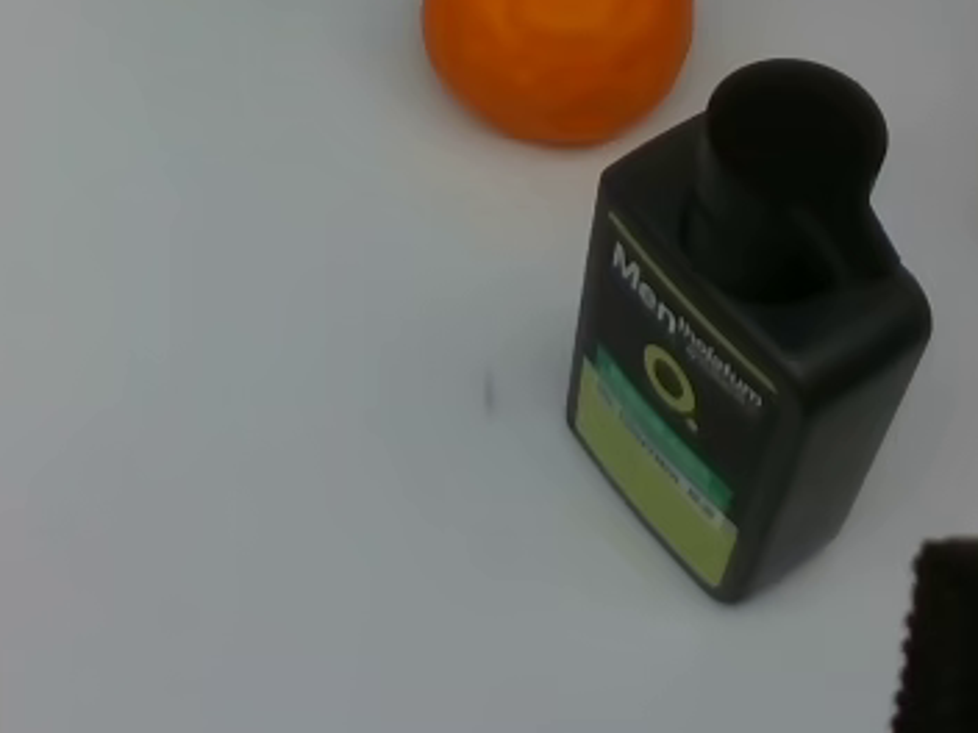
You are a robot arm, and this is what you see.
- Is the black pump bottle positioned to the left or right of the gripper in this frame?
- Right.
- What's the approach distance from the fingertips to the black pump bottle? Give it in inches.
- Approximately 7 inches.
